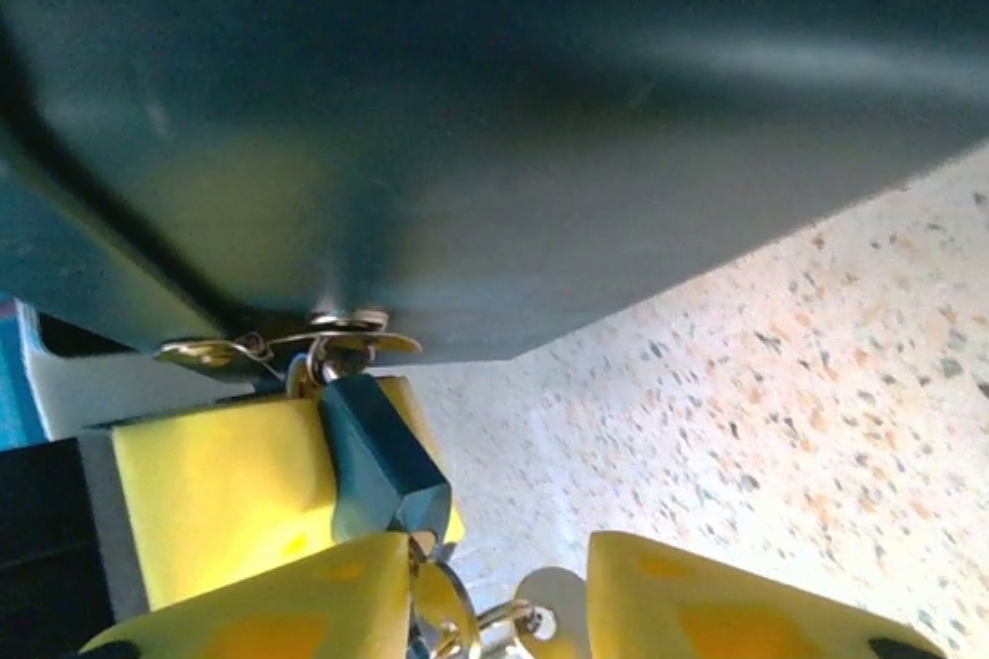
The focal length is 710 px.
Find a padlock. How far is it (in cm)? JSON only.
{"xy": [379, 455], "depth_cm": 9.3}
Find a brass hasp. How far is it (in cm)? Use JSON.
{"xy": [330, 343], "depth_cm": 10.5}
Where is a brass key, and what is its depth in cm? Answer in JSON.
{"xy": [444, 594], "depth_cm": 9.2}
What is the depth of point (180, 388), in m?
0.173
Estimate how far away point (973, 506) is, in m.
0.106
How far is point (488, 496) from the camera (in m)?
0.344
